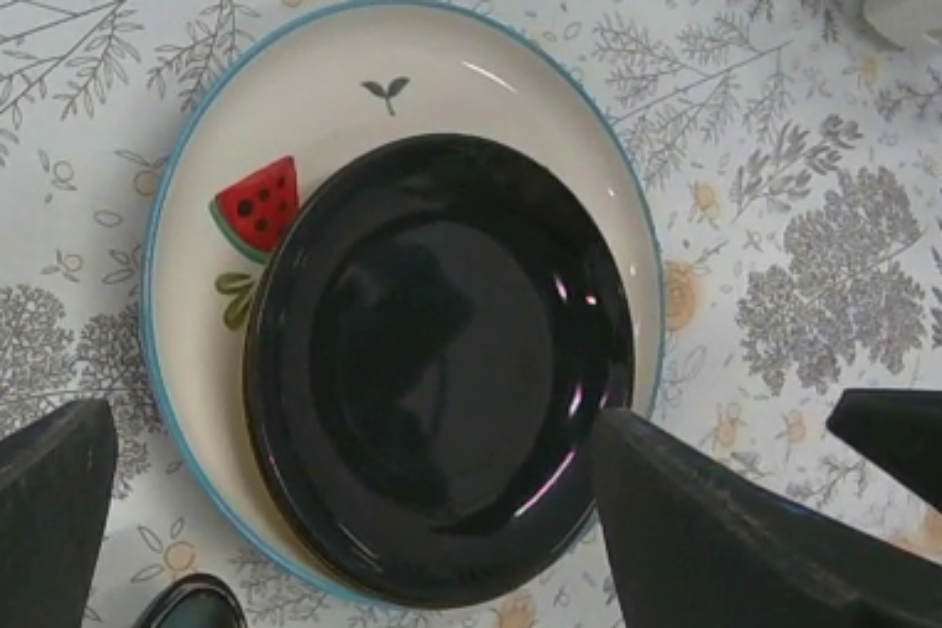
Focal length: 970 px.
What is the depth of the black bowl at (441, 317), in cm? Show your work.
Actual span ≈ 14.7 cm
Edge pixels: (363, 586), (509, 150)
Apparent span = √((509 − 363)² + (586 − 150)²) = 460 px
Distance from the camera = focal length × actual span ÷ apparent span = 970 × 14.7 ÷ 460 = 31.0 cm
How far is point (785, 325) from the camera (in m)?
0.454
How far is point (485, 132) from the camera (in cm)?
35.5
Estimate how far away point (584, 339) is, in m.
0.341
